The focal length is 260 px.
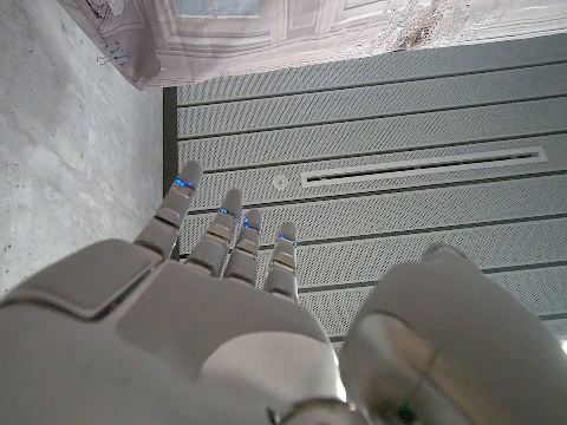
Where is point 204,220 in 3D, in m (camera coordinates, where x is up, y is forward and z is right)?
(-0.036, 1.268, -0.397)

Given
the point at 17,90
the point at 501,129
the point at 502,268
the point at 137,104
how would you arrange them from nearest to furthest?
1. the point at 17,90
2. the point at 137,104
3. the point at 502,268
4. the point at 501,129

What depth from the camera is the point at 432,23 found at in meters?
0.66

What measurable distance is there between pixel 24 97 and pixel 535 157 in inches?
81.64

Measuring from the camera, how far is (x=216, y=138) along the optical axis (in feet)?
4.65

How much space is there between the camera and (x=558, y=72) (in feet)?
5.61

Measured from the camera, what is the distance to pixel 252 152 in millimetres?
1404

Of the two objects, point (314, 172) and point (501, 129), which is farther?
point (501, 129)

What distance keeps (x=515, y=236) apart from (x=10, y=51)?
189.6 cm

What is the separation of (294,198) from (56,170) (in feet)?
3.20

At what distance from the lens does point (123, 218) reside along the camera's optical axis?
866 mm

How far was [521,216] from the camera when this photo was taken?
1.41 m

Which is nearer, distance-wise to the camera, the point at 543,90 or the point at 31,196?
the point at 31,196

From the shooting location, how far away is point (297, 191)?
135.5 centimetres

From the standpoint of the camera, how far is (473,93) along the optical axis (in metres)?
1.62

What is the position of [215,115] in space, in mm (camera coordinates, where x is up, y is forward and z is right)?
(508, 1462, -392)

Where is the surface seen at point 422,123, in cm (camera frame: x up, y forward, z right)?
(43.9, 153.7, 72.8)

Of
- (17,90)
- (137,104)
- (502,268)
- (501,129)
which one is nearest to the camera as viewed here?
(17,90)

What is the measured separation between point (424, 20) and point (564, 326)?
136.5 centimetres

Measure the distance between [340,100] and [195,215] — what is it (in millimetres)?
992

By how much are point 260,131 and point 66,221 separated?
1044 mm

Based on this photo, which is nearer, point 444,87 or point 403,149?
point 403,149

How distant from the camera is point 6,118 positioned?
17.52 inches
